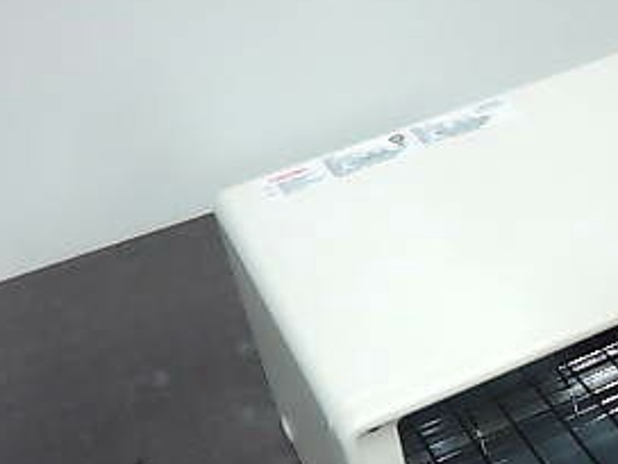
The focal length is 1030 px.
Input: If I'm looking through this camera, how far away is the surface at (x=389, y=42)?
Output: Around 88.0 centimeters.
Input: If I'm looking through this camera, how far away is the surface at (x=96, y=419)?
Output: Around 74.4 centimeters.
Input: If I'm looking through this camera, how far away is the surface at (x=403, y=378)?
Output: Around 41.4 centimeters.
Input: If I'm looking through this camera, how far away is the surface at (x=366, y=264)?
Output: Around 48.1 centimeters.
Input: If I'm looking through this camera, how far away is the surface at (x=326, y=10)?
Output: Around 85.0 centimeters.
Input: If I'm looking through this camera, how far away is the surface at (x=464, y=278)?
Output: Around 45.7 centimeters.
